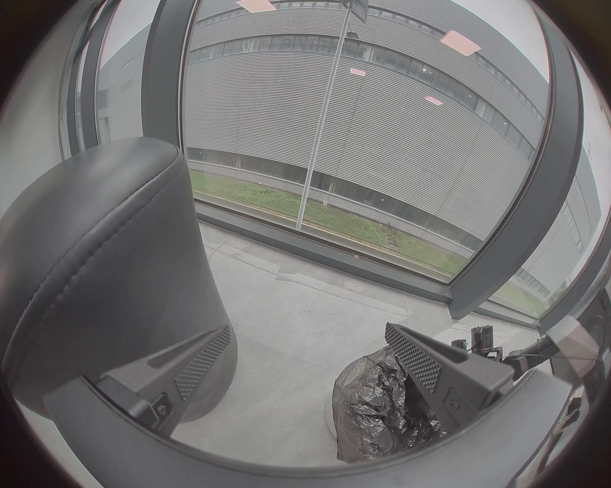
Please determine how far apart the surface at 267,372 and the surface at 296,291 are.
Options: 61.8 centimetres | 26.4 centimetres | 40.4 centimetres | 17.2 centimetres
26.4 centimetres
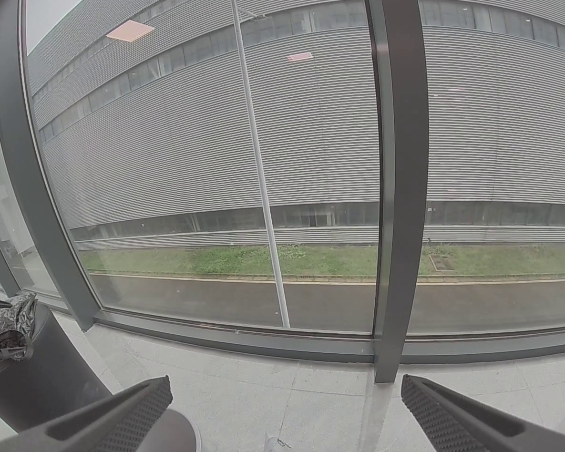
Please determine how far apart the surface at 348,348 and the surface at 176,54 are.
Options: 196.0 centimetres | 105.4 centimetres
105.4 centimetres
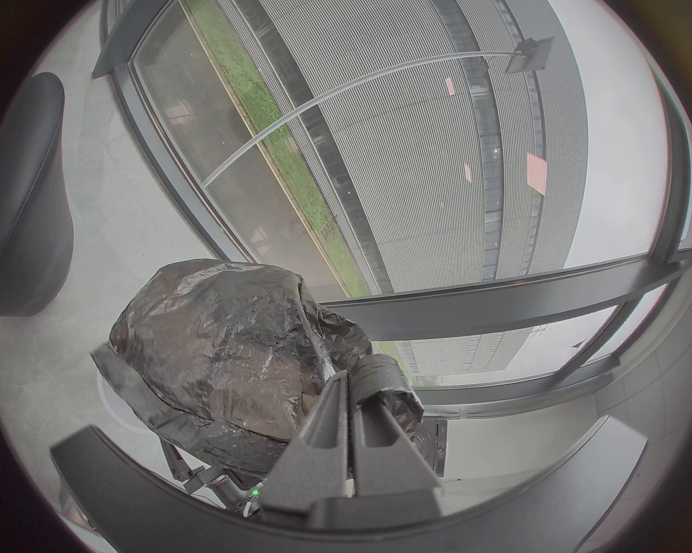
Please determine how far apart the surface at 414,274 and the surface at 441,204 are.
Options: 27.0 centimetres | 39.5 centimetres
27.0 centimetres
